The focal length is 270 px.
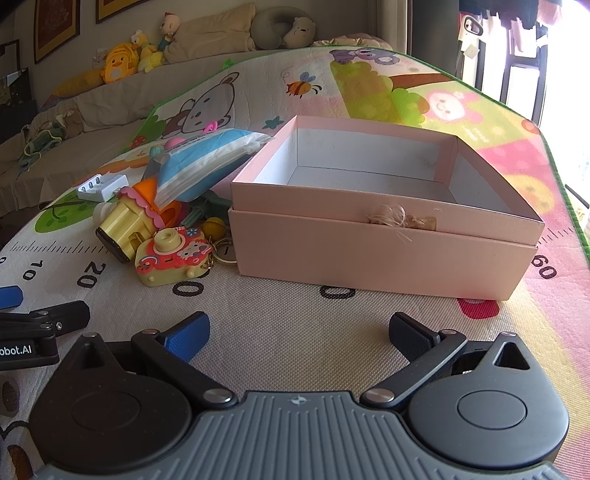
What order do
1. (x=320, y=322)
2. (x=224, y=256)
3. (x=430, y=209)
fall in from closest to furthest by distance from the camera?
1. (x=430, y=209)
2. (x=320, y=322)
3. (x=224, y=256)

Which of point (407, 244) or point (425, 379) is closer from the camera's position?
point (425, 379)

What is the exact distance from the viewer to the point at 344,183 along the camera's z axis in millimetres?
297

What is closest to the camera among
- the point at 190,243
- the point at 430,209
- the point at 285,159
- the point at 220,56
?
the point at 430,209

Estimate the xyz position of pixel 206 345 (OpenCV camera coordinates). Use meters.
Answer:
(-0.052, 0.055, 0.143)

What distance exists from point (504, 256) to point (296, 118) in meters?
0.255

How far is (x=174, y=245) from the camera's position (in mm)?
178

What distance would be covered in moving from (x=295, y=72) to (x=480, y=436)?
0.658 metres

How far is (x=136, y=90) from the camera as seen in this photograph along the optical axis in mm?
1106

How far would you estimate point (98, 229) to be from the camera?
0.550ft

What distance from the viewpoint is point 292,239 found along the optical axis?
15.8cm

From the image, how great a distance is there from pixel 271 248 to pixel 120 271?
0.431ft

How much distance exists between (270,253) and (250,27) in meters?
1.358

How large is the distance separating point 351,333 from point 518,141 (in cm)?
41.6

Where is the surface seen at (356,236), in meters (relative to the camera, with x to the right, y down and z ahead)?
(0.031, -0.007, 0.149)

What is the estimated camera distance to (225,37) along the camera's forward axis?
98.6 centimetres

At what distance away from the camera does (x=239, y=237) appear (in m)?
0.164

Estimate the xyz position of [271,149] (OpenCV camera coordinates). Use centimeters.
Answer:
(-2.2, -8.0, 21.1)

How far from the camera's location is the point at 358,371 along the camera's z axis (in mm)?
131

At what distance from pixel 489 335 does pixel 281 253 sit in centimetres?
14.6

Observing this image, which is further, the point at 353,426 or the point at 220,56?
the point at 220,56

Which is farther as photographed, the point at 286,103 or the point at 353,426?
the point at 286,103

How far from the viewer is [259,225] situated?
0.156 metres
